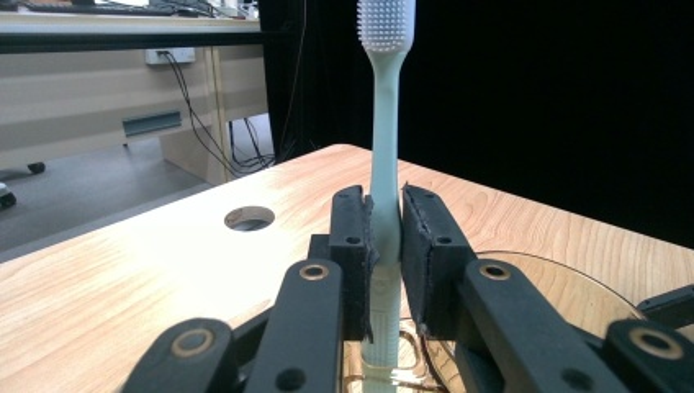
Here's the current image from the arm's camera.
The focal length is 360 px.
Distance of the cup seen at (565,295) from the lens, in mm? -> 148 millimeters
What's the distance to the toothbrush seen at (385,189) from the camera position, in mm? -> 104 millimeters
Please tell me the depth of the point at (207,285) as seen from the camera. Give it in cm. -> 27 centimeters
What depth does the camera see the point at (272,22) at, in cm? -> 124 centimeters
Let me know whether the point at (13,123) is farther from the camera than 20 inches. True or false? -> true
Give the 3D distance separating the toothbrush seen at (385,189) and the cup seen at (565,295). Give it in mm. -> 101 millimeters
